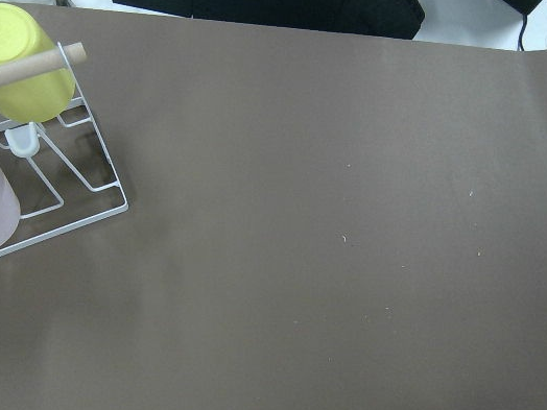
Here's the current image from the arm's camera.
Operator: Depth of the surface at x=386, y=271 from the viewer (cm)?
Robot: Approximately 51.9 centimeters.
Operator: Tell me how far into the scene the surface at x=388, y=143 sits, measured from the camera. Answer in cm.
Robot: Approximately 57.1 centimeters.
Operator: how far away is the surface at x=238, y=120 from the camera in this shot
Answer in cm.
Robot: Approximately 54.7 centimeters.
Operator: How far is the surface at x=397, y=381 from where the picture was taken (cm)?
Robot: Approximately 48.3 centimeters.
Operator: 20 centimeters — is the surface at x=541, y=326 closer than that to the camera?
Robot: Nope.
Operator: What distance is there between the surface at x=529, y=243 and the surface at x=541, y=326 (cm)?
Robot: Approximately 9.3 centimeters.
